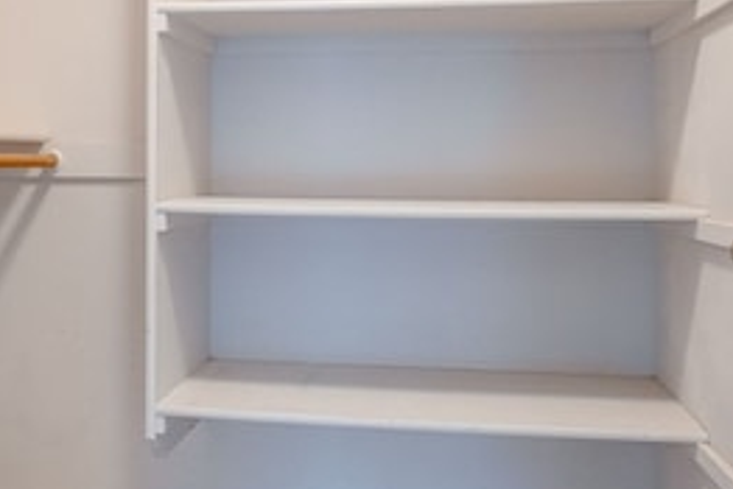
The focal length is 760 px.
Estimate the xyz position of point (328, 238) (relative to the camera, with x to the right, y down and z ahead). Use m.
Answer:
(-0.10, -0.02, 1.89)

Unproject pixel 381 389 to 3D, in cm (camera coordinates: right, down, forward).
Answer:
(3, 31, 174)

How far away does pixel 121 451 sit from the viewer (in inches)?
78.0

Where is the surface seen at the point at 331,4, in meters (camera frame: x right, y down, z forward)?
(-0.07, -0.48, 1.46)

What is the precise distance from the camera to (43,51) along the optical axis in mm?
1872

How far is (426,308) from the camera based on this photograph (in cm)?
190

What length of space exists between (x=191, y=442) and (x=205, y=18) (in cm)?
105

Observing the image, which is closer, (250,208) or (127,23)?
(250,208)

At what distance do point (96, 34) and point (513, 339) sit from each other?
128 centimetres

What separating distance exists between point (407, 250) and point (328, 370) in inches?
13.5

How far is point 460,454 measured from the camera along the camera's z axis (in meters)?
1.93

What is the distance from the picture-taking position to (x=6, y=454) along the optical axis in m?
2.01

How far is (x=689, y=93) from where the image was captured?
149 cm

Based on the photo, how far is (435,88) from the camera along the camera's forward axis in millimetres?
1816

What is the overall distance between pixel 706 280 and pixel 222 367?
1.08 meters

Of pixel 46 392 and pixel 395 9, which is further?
pixel 46 392

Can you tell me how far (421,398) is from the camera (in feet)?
5.57

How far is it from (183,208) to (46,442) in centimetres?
85

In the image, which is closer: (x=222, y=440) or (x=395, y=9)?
(x=395, y=9)

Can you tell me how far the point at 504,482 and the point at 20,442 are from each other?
1.22 m

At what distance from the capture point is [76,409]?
1.98 m
